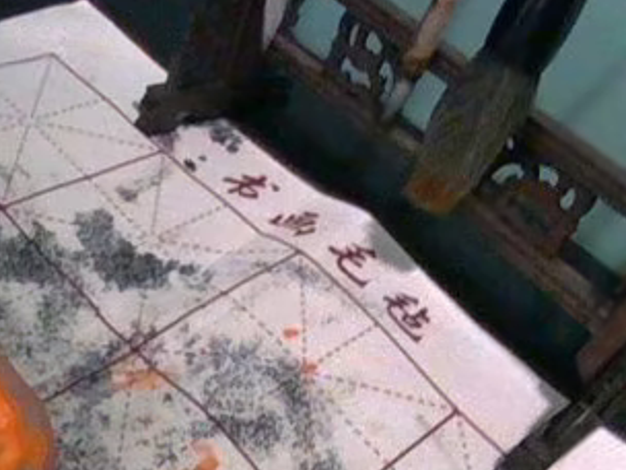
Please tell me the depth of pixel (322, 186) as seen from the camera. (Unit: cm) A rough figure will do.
44
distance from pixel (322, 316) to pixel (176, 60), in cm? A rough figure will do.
16
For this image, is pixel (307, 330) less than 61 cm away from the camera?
yes
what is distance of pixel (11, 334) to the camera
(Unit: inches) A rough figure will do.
12
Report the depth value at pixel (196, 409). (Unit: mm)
303
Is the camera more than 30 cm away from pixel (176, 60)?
yes
